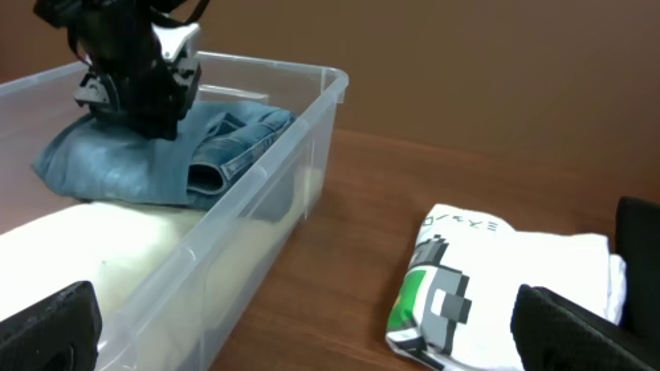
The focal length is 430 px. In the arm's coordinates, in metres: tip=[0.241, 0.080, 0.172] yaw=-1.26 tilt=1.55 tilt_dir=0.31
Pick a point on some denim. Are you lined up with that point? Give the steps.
Denim: pixel (98, 163)
Spot straight below the gripper: below the picture
Error right in the picture ~ -0.186 m
Error up in the picture ~ 0.255 m
Picture right, in the arm's axes = (cos(yaw), sin(yaw)) = (cos(-1.26), sin(-1.26)) = (0.306, -0.952)
Picture up, in the arm's axes = (-sin(yaw), cos(yaw)) = (0.952, 0.306)
Move = error right * picture right + error up * picture up = -0.186 * (0.306, -0.952) + 0.255 * (0.952, 0.306) = (0.186, 0.255) m
Goal = tip + move = (0.241, 0.080) + (0.186, 0.255) = (0.427, 0.335) m
Distance to move = sqrt(0.186**2 + 0.255**2) = 0.316 m
Lined up (within 0.02 m)? 0.316 >= 0.02, so no
